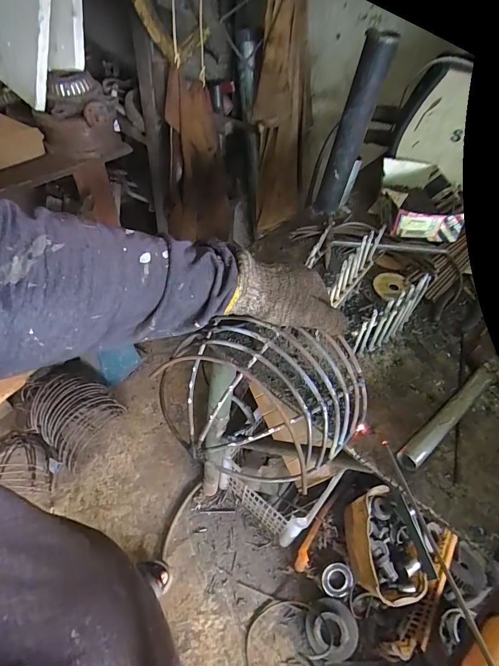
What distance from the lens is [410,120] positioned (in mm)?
772

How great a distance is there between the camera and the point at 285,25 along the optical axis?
92.7 centimetres

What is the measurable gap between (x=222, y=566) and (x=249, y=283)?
105.0cm

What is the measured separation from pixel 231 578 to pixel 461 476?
0.912 meters

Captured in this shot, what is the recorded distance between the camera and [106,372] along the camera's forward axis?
1.371 metres

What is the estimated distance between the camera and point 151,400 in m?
1.416

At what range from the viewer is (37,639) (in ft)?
0.621

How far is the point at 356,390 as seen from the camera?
0.408 metres

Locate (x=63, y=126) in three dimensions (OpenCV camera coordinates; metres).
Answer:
(-0.518, -0.576, 1.004)

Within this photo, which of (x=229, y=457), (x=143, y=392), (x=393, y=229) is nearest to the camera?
(x=393, y=229)

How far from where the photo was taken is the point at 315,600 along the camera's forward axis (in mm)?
1023

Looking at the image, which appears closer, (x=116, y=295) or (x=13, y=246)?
(x=13, y=246)

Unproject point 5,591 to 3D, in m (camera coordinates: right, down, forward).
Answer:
(-0.131, 0.139, 0.194)

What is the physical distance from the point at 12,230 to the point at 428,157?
0.865m

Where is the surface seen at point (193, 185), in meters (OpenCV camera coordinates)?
(-0.171, -0.448, 1.092)

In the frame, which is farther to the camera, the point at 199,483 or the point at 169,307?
the point at 199,483

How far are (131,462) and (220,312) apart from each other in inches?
42.95

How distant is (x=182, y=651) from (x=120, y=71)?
69.68 inches

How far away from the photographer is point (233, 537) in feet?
3.739

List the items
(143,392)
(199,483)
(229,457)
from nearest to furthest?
(229,457)
(199,483)
(143,392)

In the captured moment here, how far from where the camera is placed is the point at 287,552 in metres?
1.123

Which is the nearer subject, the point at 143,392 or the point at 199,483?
the point at 199,483

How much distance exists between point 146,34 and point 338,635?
5.133 feet
